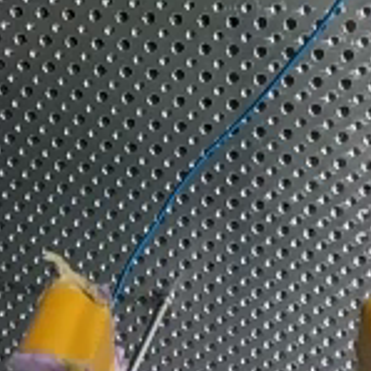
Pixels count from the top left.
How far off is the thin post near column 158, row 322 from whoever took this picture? I'd say 23.9 in.
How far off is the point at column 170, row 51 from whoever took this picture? I'd say 21.2 in.
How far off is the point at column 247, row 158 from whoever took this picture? I'd say 22.0 in.
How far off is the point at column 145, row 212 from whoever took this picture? I'd say 23.7 in.
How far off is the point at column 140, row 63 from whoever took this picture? I'd say 21.6 in.
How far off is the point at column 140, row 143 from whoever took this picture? I'd say 22.6 in.
